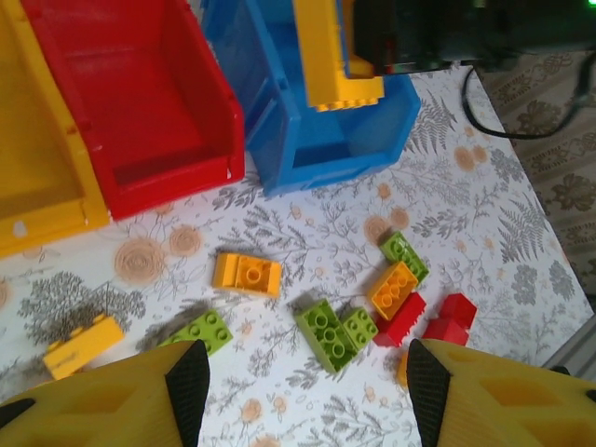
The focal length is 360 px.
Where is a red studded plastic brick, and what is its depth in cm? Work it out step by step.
Position in the image: (392, 331)
Endpoints: (380, 345), (416, 292)
Span in the image = sqrt((416 - 380)^2 + (345 - 292)^2) = 64 px
Actual span ≈ 6.8 cm
Distance = focal length * actual span / span in the image = 360 * 6.8 / 64 = 38.2 cm
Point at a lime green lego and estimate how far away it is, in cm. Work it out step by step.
Position in the image: (396, 249)
Endpoints: (388, 239), (421, 281)
Span in the image = sqrt((421 - 388)^2 + (281 - 239)^2) = 53 px
Actual span ≈ 6.5 cm
Distance = focal length * actual span / span in the image = 360 * 6.5 / 53 = 44.2 cm
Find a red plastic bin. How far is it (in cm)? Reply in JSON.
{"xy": [147, 93], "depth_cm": 35.1}
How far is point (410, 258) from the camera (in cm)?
42.5
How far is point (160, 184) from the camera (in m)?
0.294
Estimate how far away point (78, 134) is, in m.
0.244
